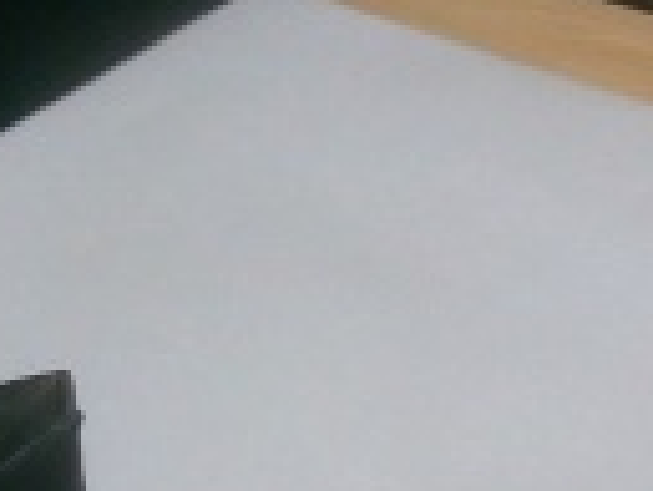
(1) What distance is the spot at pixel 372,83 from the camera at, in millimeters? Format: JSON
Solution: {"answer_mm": 563}
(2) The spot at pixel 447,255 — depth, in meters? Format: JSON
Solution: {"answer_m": 0.44}
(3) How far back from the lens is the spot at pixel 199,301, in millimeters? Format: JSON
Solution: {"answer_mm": 458}
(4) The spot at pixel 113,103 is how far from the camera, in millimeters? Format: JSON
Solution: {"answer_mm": 617}
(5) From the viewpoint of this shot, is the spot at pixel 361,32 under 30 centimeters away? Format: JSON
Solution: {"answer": false}
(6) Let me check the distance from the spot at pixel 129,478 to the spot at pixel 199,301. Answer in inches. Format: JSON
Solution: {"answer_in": 4}
